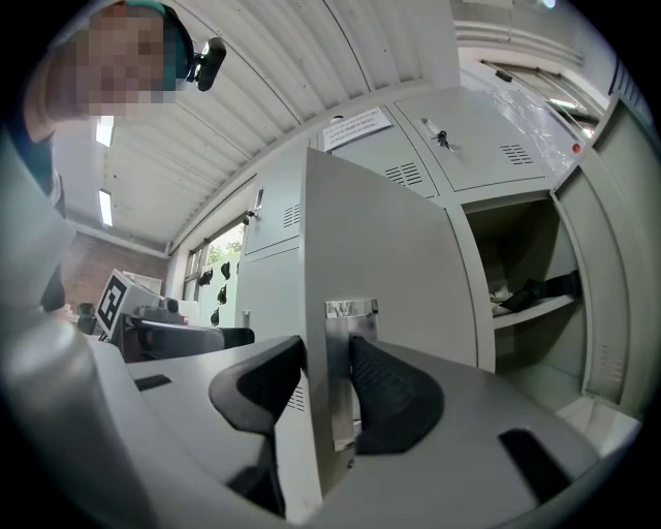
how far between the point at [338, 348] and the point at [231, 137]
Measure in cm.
208.4 centimeters
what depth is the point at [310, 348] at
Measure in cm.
8.7 centimeters
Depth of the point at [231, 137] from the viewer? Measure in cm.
124.6 centimeters
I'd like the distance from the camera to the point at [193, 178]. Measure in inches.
62.2 inches
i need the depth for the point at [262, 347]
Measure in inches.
2.9 inches
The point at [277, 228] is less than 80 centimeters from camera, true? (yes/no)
yes
